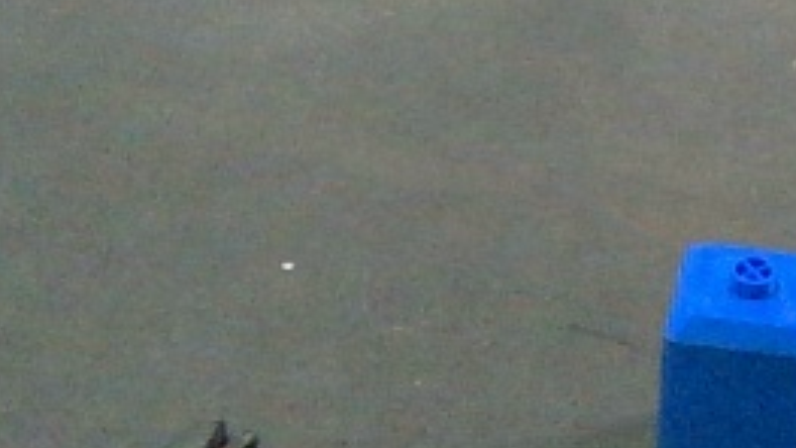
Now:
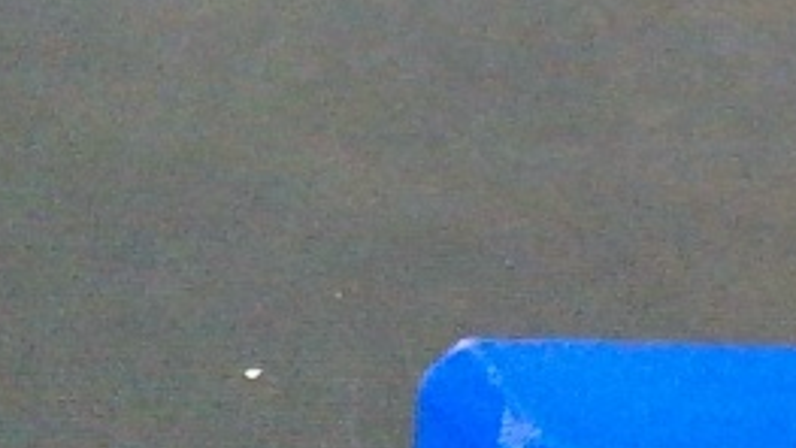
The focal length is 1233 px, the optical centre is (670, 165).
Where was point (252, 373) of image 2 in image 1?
[288, 266]
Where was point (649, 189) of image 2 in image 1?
[602, 170]
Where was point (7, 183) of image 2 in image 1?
[96, 151]
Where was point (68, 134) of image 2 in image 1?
[145, 124]
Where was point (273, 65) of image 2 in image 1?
[309, 89]
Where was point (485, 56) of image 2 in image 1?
[478, 89]
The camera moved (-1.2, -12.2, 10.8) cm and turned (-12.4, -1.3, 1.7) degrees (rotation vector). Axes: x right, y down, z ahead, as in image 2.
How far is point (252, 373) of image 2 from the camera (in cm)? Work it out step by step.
Match in image 1: (288, 266)
Lens distortion: small
With the camera's turn undone = (288, 266) rotated by (12.4, 1.3, -1.7) degrees = (316, 9)
Shift in y = 9 - 373 = -364 px
Pixels from centre = 9 - 165 = -156 px
Depth = (focal length * move down - pixels from centre * move ahead) / shift = (1233 * (-12.2) - (-156) * 10.8) / (-364) = (-15042.6 - (-1684.8)) / (-364) = -13357.8 / (-364) = 36.7 cm
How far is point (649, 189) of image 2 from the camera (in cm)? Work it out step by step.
Match in image 1: (602, 170)
Lens distortion: small
With the camera's turn undone = (602, 170) rotated by (12.4, 1.3, -1.7) degrees = (625, -99)
Shift in y = -99 - 189 = -288 px
Pixels from centre = -99 - 165 = -264 px
Depth = (focal length * move down - pixels from centre * move ahead) / shift = (1233 * (-12.2) - (-264) * 10.8) / (-288) = (-15042.6 - (-2851.2)) / (-288) = -12191.4 / (-288) = 42.3 cm
